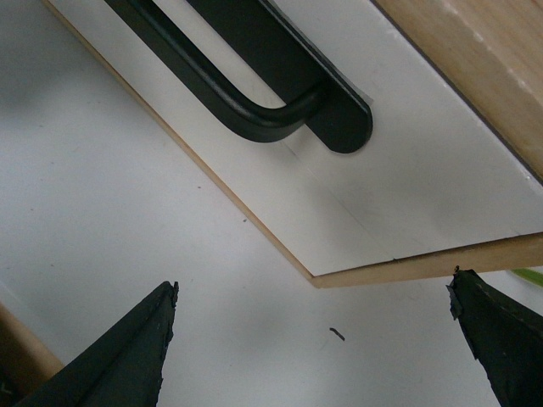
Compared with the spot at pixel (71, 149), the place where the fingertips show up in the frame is lower.
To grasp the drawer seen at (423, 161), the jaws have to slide right.
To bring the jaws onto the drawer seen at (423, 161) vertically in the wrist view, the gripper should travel 1 inch up.
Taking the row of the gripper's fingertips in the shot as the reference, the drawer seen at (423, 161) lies above it.
